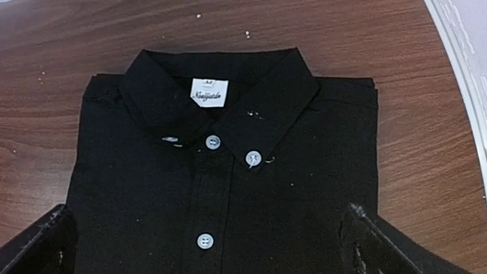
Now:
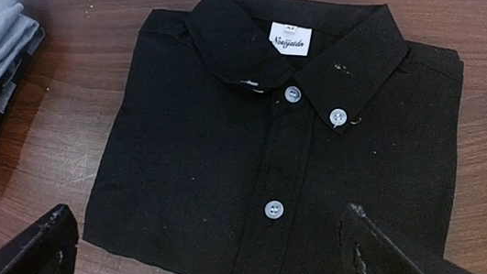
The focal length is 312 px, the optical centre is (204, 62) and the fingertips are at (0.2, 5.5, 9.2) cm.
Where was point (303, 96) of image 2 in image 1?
[222, 143]
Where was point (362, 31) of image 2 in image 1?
[273, 77]
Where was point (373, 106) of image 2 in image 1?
[287, 144]
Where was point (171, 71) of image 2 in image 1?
[111, 131]
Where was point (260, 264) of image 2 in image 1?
out of view
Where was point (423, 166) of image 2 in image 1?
[343, 190]
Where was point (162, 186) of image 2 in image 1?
[114, 228]
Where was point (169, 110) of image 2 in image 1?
[112, 164]
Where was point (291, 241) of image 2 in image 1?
[223, 266]
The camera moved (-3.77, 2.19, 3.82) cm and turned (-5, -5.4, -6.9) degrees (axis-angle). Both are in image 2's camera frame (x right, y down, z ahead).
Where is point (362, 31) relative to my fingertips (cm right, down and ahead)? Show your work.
Match in image 1: (273, 77)
Lens distortion: too large to triangulate
Depth ≈ 21.1 cm
Right of the camera ≈ 11.8 cm
Down from the camera ≈ -2.3 cm
From the fingertips = (right, down, depth) - fingertips = (11.8, -2.3, 21.1) - (0.2, 5.5, 9.2) = (11.6, -7.8, 11.9) cm
Between the fingers? no
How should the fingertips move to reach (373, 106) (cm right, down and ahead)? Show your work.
Match in image 1: (287, 144)
Lens distortion: too large to triangulate
Depth ≈ 19.1 cm
Right of the camera ≈ 11.6 cm
Down from the camera ≈ 3.0 cm
From the fingertips = (right, down, depth) - fingertips = (11.6, 3.0, 19.1) - (0.2, 5.5, 9.2) = (11.4, -2.5, 9.9) cm
Between the fingers? no
